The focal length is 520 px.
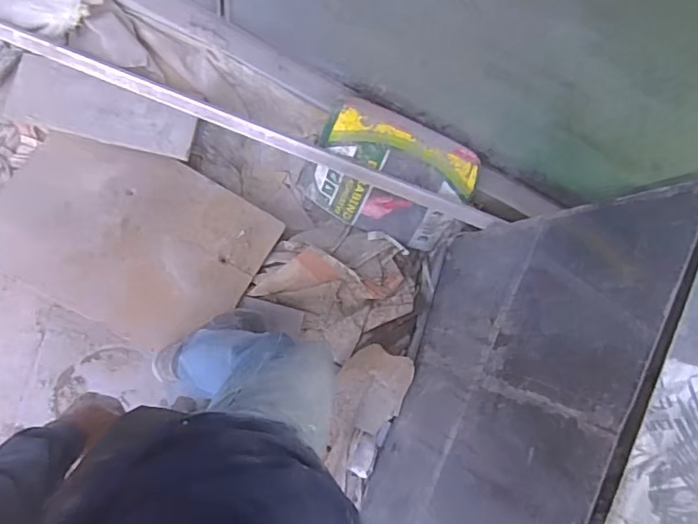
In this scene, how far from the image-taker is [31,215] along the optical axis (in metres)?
1.263

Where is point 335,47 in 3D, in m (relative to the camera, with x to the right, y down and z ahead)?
(-0.033, -0.520, 1.266)

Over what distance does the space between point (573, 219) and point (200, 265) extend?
33.38 inches

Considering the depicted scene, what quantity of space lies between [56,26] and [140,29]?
196 millimetres

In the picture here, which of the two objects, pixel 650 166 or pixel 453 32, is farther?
pixel 650 166

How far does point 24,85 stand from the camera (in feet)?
4.255

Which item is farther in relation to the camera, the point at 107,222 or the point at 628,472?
the point at 107,222

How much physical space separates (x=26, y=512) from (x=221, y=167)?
45.08 inches

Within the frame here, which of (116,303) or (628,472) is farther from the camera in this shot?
(116,303)

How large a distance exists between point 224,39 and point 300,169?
0.376 meters

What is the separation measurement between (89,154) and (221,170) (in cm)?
33.3

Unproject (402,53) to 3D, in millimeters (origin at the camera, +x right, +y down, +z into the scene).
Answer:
(129, -499, 1254)

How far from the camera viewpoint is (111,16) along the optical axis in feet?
4.280

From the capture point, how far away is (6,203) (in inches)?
49.40

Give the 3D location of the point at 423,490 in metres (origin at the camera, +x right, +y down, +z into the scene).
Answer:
(0.151, 0.467, 1.069)

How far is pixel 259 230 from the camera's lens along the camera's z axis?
134.9cm

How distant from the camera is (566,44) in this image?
3.737 ft

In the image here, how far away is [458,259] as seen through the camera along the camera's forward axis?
1.486 meters

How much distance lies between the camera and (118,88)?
1322 mm

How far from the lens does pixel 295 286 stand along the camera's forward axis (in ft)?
4.407

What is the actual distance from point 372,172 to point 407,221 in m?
0.182

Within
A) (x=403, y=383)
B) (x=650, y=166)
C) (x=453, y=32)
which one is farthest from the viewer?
(x=650, y=166)

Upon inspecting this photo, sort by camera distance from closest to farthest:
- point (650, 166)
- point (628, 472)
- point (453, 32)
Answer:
point (628, 472)
point (453, 32)
point (650, 166)
